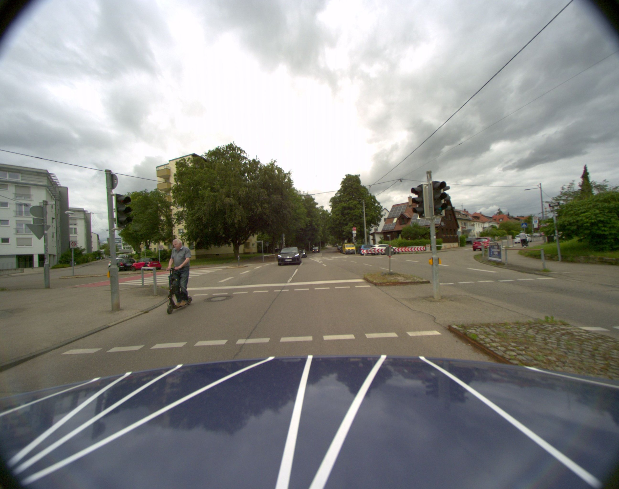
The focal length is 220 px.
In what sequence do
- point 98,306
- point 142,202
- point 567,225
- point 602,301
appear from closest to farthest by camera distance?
point 602,301 < point 98,306 < point 567,225 < point 142,202

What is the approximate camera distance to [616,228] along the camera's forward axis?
28.9 feet

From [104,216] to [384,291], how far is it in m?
8.32

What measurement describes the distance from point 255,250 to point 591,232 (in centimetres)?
5931

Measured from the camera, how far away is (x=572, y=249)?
11456 mm

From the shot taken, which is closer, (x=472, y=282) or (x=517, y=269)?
(x=472, y=282)

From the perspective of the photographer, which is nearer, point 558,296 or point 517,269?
point 558,296

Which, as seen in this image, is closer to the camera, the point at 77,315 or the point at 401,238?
the point at 77,315

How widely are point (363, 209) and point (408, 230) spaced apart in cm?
1514

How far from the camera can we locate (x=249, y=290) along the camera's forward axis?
8.50 metres

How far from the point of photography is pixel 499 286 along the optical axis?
7609 mm

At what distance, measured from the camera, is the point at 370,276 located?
10910 millimetres

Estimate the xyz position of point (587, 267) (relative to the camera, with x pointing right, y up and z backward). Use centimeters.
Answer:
(1191, -88, -937)

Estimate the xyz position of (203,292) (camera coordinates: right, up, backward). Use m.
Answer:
(-4.20, -1.78, -8.50)

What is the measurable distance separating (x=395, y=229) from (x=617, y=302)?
35582 mm

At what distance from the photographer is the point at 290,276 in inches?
451

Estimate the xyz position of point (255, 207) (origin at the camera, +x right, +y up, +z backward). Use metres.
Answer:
(-7.20, 5.11, -28.51)

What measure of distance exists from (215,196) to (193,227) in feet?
16.0

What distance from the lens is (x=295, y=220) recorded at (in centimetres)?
4137

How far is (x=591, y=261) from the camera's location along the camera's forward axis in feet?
30.6

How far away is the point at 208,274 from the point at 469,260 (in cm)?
1924

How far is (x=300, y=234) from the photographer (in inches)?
2087

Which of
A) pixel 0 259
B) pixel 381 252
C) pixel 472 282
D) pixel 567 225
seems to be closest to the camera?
pixel 472 282
